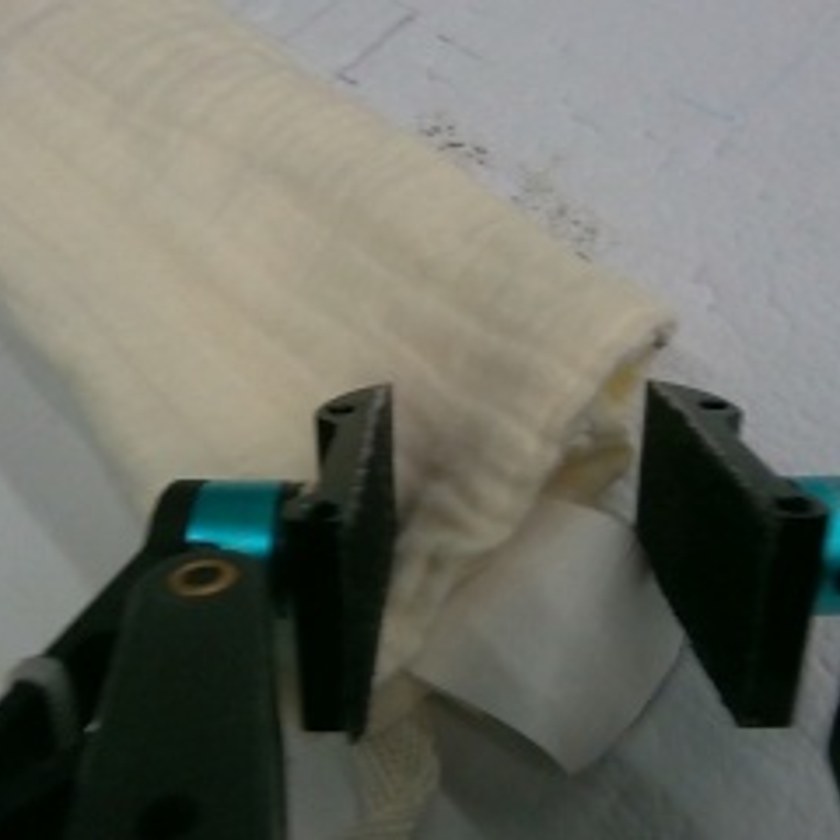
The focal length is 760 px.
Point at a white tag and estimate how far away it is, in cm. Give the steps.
Position in the image: (558, 638)
Endpoints: (503, 723), (625, 526)
Span in pixels = sqrt((625 - 503)^2 + (723 - 526)^2) = 232 px
True span ≈ 2.8 cm
Depth = focal length * true span / span in pixels = 760 * 2.8 / 232 = 9.2 cm
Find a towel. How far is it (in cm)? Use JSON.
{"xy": [243, 260], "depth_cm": 13.4}
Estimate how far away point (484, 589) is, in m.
0.095
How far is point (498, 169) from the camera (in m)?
0.144
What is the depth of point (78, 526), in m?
0.124
